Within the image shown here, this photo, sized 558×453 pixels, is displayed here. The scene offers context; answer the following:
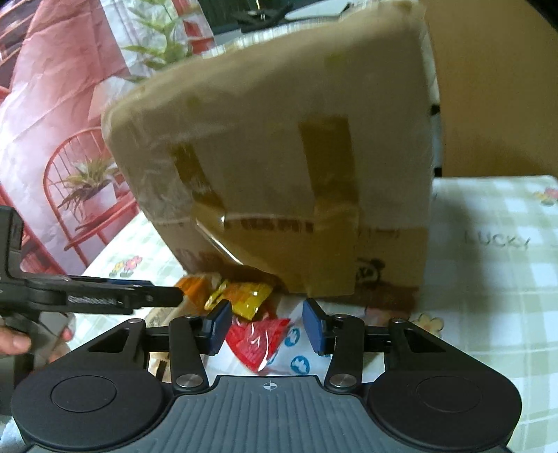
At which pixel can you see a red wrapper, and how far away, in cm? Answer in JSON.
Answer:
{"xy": [258, 342], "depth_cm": 22.8}

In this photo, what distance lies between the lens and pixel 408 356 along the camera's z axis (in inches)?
2.47

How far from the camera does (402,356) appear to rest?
0.06m

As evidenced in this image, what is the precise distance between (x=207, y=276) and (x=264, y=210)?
0.15 m

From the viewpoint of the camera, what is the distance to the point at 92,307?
0.15 meters

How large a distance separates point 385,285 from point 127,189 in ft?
3.31

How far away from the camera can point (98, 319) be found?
1.103ft

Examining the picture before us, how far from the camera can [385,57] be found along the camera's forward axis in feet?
0.29

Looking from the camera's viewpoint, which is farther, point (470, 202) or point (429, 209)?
point (470, 202)

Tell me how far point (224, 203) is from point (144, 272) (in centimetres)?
26.4

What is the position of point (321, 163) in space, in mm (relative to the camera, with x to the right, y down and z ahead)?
(30, -46, 145)

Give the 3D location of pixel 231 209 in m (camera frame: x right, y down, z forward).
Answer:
(-0.030, -0.027, 0.205)

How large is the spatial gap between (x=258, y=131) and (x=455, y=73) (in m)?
0.48

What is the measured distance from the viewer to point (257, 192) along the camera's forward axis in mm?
182

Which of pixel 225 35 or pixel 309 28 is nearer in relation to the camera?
pixel 309 28

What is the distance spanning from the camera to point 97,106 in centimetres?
71.1

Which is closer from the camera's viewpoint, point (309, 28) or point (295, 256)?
point (309, 28)

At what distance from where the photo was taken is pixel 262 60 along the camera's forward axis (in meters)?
0.11
